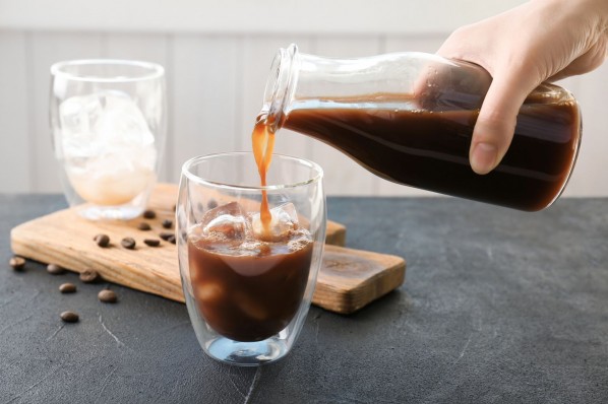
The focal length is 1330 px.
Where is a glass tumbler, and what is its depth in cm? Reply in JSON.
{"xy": [249, 256], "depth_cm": 76.3}
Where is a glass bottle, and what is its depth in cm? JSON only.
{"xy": [425, 124], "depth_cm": 77.8}
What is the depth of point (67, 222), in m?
0.994
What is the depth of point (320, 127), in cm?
79.0
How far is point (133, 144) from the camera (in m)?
1.020
